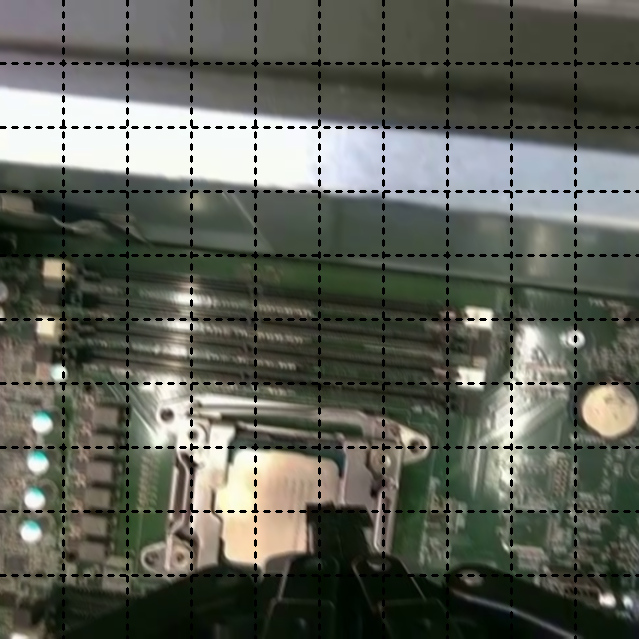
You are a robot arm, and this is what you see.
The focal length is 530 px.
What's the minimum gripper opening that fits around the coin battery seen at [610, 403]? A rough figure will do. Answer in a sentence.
The true width of the coin battery seen at [610, 403] is 21 millimetres.
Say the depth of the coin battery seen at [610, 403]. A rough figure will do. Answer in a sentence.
From the viewpoint of this photo, the coin battery seen at [610, 403] is 190 millimetres away.
